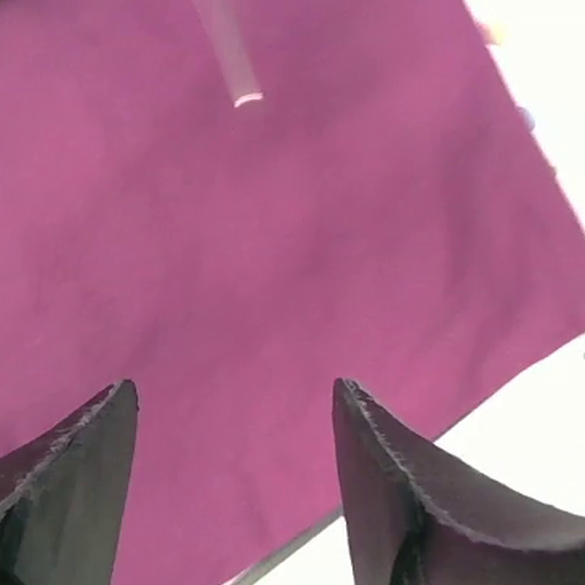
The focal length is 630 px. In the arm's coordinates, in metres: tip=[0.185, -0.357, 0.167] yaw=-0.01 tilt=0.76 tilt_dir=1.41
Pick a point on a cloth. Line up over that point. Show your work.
Cloth: at (37, 215)
Going straight down, the gripper lands at: (202, 306)
Gap right in the picture ≈ -0.073 m
Gap up in the picture ≈ 0.043 m
Picture right, in the arm's axes = (cos(yaw), sin(yaw)) = (cos(-0.01), sin(-0.01)) = (1.000, -0.010)
Picture up, in the arm's axes = (-sin(yaw), cos(yaw)) = (0.010, 1.000)
Move = gap right * picture right + gap up * picture up = -0.073 * (1.000, -0.010) + 0.043 * (0.010, 1.000) = (-0.073, 0.044) m
Target = tip + move = (0.185, -0.357) + (-0.073, 0.044) = (0.112, -0.313) m
Distance to move = sqrt((-0.073)^2 + 0.044^2) = 0.085 m
Lined up before moving (within 0.02 m)? 0.085 >= 0.02, so no
